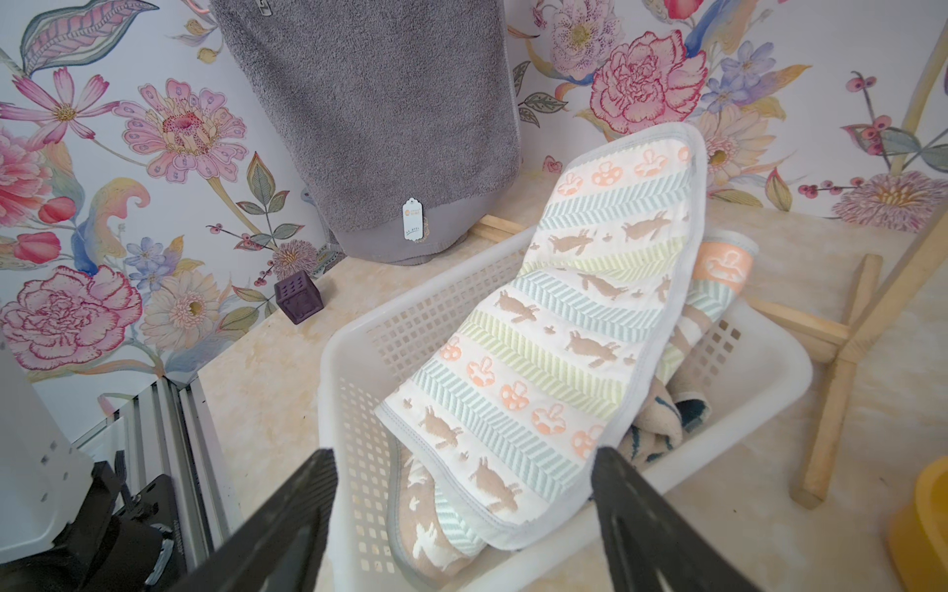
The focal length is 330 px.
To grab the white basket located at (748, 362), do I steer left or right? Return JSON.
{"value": "right"}
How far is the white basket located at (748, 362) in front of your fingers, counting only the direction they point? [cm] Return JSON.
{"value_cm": 14.0}
